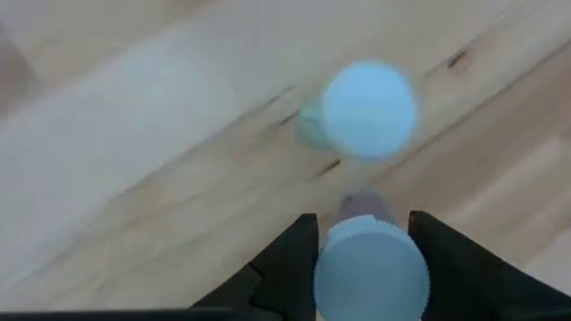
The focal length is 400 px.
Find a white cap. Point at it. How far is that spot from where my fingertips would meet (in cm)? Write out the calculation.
Where the fingertips would meet: pixel (360, 232), depth ≈ 11.0 cm
White cap: pixel (370, 108), depth ≈ 10.6 cm
Ahead = object depth - fingertip depth = 10.6 - 11.0 = -0.4 cm
Right of the fingertips ≈ 0.2 cm
Down from the fingertips ≈ -3.4 cm
Straight-line distance = √(ahead² + right² + down²) = √((-0.4)² + 0.2² + (-3.4)²) = 3.4 cm
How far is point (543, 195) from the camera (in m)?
0.191
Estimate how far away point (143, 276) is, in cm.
15.6
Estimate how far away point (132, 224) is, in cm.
15.4
